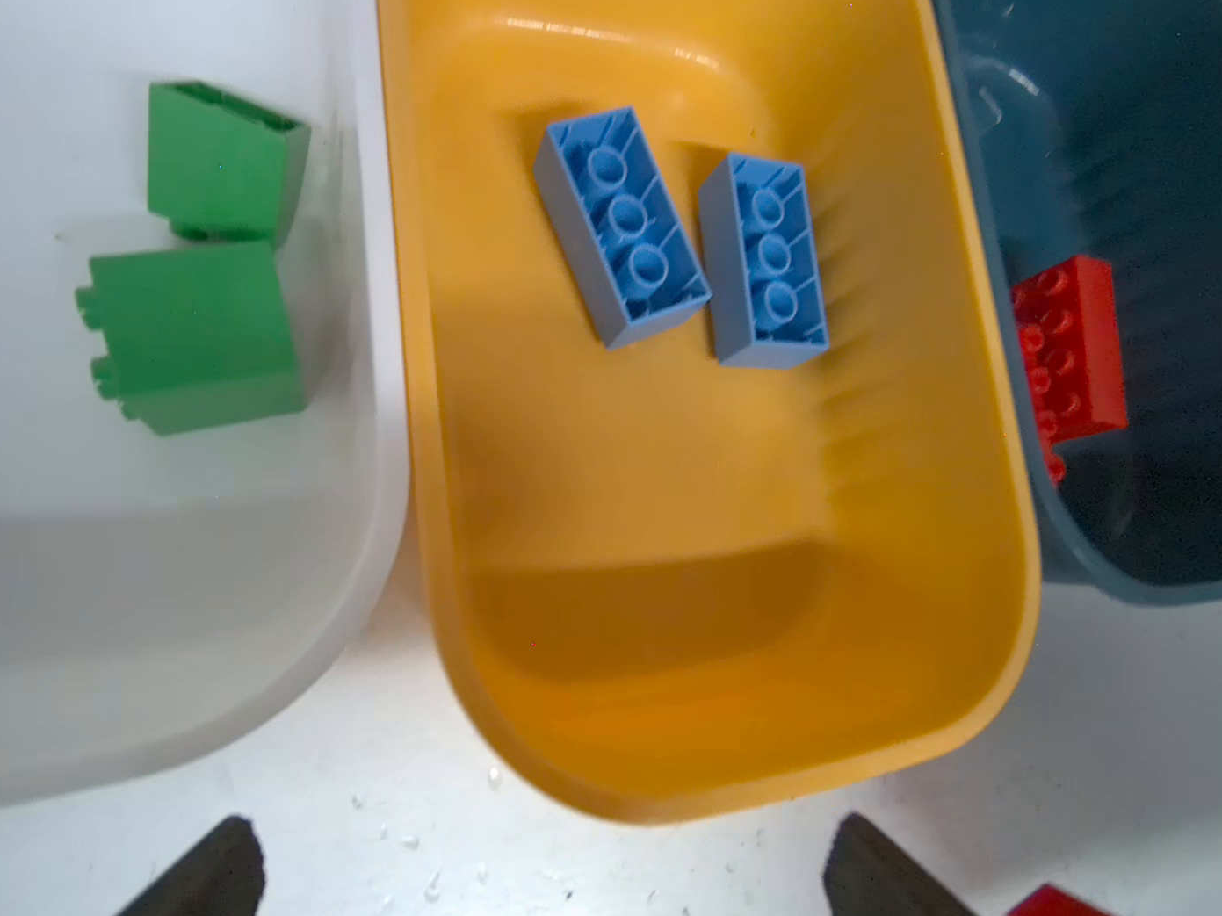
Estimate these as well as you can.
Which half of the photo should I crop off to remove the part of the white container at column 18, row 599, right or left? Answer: left
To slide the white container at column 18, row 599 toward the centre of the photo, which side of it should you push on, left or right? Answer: left
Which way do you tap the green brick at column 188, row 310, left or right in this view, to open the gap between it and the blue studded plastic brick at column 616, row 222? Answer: left
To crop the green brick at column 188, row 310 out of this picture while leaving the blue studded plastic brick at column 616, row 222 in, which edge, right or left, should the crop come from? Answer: left
